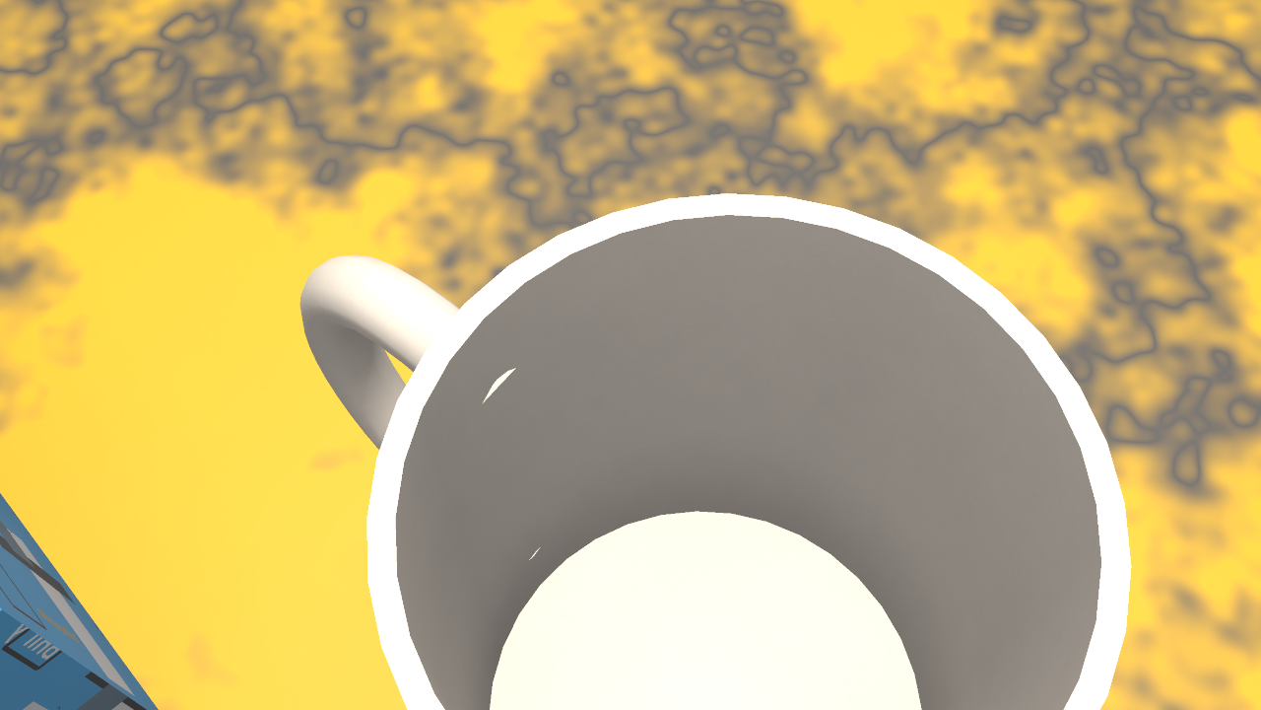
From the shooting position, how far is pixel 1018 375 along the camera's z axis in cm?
15.5

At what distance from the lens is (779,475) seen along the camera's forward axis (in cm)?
22.6

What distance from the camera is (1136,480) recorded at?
0.254 meters

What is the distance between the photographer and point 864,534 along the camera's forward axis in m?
0.226

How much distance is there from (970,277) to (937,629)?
0.259 ft

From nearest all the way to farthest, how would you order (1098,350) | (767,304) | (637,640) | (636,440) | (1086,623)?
(1086,623) → (767,304) → (636,440) → (637,640) → (1098,350)

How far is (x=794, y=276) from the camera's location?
0.170m

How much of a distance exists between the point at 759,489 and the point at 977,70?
4.70 inches

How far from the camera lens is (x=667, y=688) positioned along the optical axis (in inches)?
9.16

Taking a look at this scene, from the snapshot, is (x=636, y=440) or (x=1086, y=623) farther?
(x=636, y=440)

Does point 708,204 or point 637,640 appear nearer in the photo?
point 708,204

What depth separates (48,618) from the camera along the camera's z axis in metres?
0.200

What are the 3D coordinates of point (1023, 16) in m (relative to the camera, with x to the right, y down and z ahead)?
(0.088, -0.076, 0.304)

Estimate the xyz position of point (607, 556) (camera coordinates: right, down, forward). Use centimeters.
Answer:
(-0.4, 3.6, 24.3)

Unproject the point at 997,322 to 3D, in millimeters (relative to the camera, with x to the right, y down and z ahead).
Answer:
(41, -4, 153)

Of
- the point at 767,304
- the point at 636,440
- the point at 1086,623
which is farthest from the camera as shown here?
the point at 636,440

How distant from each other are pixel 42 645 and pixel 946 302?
0.128m

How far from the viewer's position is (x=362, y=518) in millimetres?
251

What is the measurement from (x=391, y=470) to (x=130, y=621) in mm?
122

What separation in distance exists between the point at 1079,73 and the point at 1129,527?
0.343ft

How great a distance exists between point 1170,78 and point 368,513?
0.225 meters

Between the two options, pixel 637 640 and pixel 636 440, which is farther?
pixel 637 640

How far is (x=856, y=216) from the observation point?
0.159 metres
